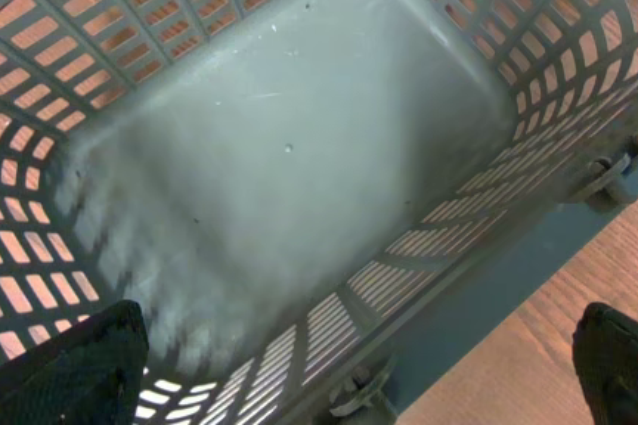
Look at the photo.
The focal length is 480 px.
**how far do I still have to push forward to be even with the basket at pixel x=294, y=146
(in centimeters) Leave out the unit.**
29.8

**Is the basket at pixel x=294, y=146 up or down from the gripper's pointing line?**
down

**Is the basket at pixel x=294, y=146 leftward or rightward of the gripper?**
left

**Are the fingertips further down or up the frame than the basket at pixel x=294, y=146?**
down

